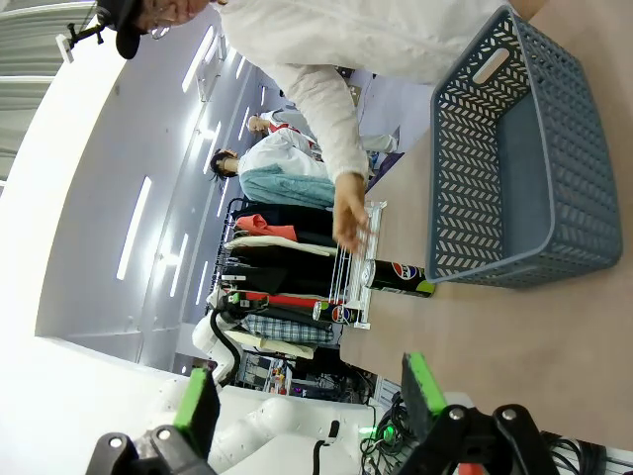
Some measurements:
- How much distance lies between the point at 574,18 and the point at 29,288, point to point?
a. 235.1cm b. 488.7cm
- a.
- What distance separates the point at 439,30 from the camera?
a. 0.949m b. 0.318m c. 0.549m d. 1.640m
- c.
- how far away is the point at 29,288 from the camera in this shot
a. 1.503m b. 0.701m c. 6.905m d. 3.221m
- a.
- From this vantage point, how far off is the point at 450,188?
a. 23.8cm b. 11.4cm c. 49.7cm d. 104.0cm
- c.
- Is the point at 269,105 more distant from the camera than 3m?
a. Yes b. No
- a.
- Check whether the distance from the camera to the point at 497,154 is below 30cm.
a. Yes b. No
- b.
